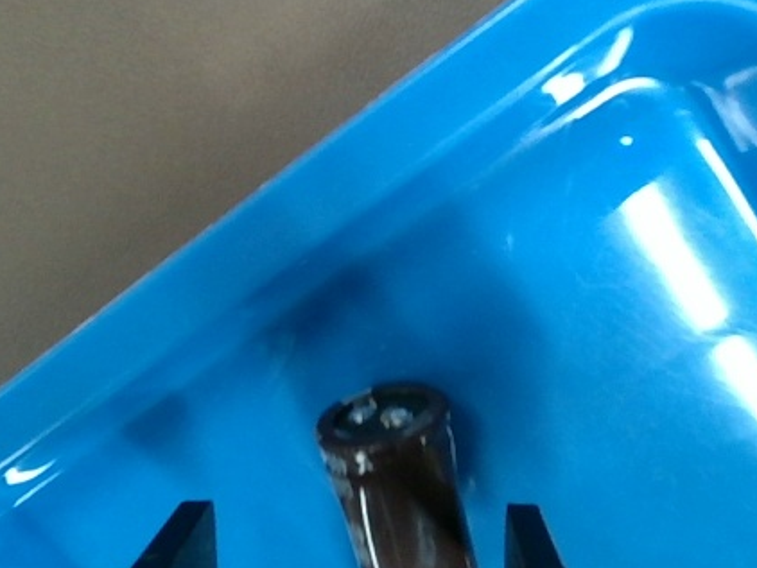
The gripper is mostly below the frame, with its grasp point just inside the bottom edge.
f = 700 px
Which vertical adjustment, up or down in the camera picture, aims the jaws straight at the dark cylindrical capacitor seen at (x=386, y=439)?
up
